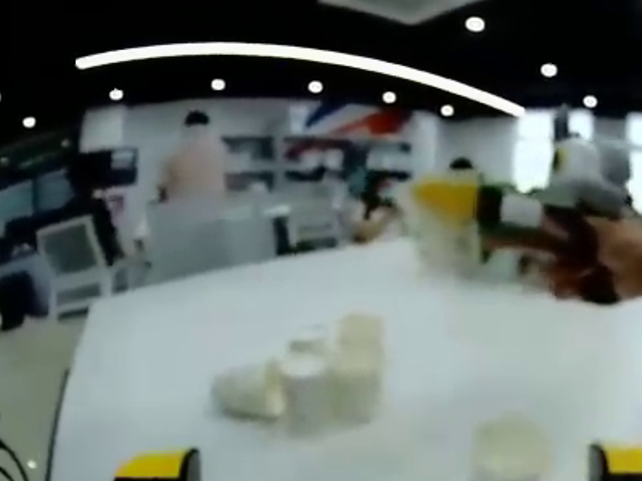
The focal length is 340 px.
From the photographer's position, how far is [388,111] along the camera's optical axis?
607.2 centimetres

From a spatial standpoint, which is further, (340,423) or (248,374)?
(248,374)

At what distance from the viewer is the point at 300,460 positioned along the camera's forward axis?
1.018ft

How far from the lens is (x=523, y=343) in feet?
1.691

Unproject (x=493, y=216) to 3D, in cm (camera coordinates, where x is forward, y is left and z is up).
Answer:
(24.3, -13.2, 2.3)

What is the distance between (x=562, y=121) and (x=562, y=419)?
7.264ft

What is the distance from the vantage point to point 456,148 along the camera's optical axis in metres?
6.226

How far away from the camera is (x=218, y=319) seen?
2.373 feet

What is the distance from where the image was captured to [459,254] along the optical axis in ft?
0.887

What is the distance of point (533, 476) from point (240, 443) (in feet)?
1.023

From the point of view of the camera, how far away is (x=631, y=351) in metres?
0.420

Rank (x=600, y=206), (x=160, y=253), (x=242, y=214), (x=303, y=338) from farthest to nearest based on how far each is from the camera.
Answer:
(x=242, y=214)
(x=160, y=253)
(x=303, y=338)
(x=600, y=206)

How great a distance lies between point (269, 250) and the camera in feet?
4.167

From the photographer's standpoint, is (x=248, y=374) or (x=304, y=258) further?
(x=304, y=258)

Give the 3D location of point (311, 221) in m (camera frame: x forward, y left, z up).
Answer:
(3.225, 0.091, 0.182)

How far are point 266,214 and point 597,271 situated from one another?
1141 mm

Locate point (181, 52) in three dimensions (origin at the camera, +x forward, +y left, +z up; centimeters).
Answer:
(301.5, 152.9, 202.2)

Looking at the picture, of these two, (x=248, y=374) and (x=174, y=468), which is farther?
(x=248, y=374)

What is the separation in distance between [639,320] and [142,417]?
40.19 inches

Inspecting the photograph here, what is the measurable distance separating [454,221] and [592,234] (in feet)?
0.392

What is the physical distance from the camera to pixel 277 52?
351.9 centimetres

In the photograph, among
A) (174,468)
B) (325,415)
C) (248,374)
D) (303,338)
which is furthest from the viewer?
(303,338)

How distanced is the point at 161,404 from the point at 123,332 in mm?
347
